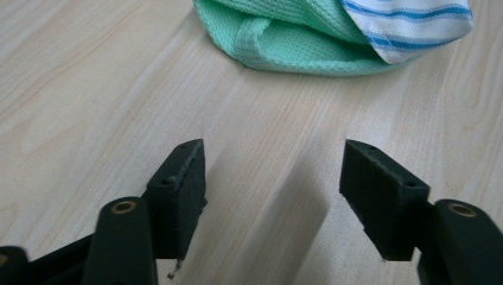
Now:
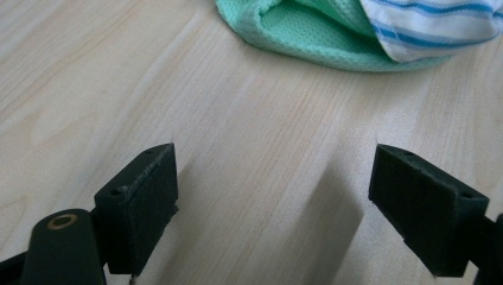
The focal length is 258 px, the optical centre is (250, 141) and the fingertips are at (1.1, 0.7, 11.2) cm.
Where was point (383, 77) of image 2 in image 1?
[365, 79]
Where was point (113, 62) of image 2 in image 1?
[103, 72]
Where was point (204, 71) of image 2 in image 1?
[191, 82]
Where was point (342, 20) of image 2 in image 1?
[333, 33]
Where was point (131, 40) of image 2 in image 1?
[120, 51]
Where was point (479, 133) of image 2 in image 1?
[449, 139]
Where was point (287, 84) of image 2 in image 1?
[271, 94]
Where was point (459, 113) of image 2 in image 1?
[431, 120]
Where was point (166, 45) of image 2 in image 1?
[155, 56]
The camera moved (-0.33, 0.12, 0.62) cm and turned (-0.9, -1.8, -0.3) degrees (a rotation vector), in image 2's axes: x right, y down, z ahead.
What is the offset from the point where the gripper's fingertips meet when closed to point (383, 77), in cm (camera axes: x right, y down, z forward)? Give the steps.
Match in image 1: (365, 79)
Lens distortion: small
Without the rotation = (365, 79) rotated by (0.9, 1.8, 0.3) degrees = (376, 74)
Parallax in x = 376 - 383 = -7 px, too small to triangulate
Depth by eye: about 12.7 cm
Right of the camera = (x - centre x) * depth / focal length = (383 - 250) * 12.7 / 258 = 6.5 cm
Down from the camera = (y - centre y) * depth / focal length = (77 - 141) * 12.7 / 258 = -3.2 cm
From the fingertips = (right, down, depth) - fingertips = (6.5, -3.2, 12.7) - (1.1, 0.7, 11.2) = (5.4, -3.9, 1.5) cm
If I closed now, would that point be between the fingertips? no
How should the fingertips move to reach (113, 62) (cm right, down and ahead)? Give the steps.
Match in image 1: (103, 72)
Lens distortion: small
Without the rotation = (103, 72) rotated by (0.9, 1.8, 0.3) degrees = (113, 68)
Parallax in y = 68 - 62 = 6 px, too small to triangulate
Depth by eye: about 12.1 cm
Right of the camera = (x - centre x) * depth / focal length = (113 - 250) * 12.1 / 258 = -6.4 cm
Down from the camera = (y - centre y) * depth / focal length = (62 - 141) * 12.1 / 258 = -3.7 cm
From the fingertips = (right, down, depth) - fingertips = (-6.4, -3.7, 12.1) - (1.1, 0.7, 11.2) = (-7.5, -4.4, 0.9) cm
If I closed now, would that point be between the fingertips? no
